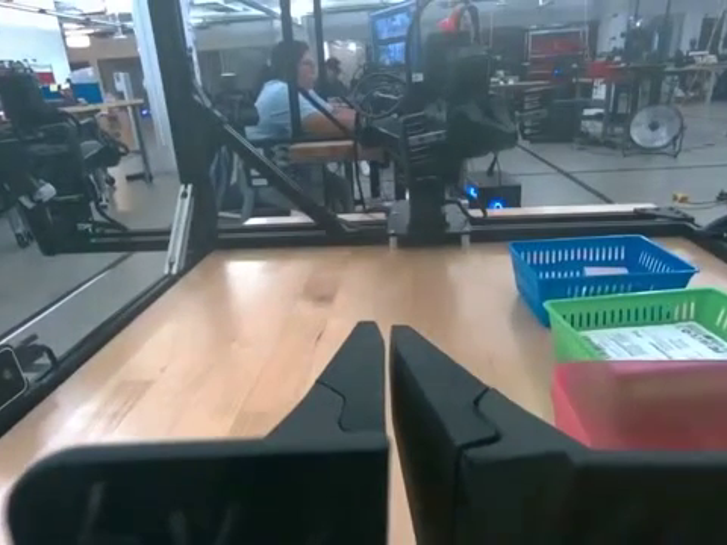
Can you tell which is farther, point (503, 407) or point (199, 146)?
point (199, 146)

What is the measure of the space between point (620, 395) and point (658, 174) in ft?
13.709

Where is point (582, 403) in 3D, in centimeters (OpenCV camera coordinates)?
(14.0, 8.4, 31.8)

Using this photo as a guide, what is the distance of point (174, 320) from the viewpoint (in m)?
0.557

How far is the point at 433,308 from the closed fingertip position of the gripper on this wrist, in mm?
444

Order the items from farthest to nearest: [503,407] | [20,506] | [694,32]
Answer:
[694,32] → [503,407] → [20,506]

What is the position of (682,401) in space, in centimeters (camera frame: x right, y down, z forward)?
(20.2, 8.2, 31.4)

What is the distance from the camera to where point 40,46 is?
3.509 metres

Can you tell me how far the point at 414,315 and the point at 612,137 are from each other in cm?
429.5

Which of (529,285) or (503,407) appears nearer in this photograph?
(503,407)

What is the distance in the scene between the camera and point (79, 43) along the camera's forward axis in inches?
144.32

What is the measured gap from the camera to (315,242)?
2.561 ft

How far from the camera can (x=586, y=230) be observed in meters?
0.728

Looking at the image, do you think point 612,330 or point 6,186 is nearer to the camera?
point 612,330

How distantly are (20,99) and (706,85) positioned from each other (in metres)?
4.748

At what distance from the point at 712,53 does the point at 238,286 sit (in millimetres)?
4692

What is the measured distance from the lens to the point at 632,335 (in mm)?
406

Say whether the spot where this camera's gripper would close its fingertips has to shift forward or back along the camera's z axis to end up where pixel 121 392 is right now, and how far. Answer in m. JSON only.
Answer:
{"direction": "forward", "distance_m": 0.312}

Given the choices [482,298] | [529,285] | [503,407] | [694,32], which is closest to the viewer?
[503,407]

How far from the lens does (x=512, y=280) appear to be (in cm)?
60.8

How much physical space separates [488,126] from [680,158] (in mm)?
4383

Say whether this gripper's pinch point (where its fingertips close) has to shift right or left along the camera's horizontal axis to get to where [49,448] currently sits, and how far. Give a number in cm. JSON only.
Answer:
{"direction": "left", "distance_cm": 24.2}

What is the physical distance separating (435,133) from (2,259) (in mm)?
3276

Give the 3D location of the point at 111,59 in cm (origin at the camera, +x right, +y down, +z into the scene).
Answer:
(-198.5, -167.4, 378.3)

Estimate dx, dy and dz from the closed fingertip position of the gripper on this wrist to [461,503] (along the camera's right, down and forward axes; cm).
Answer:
(0.5, 1.1, -4.7)

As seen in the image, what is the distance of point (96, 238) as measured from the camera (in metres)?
0.803

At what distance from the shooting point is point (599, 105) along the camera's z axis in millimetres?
4078
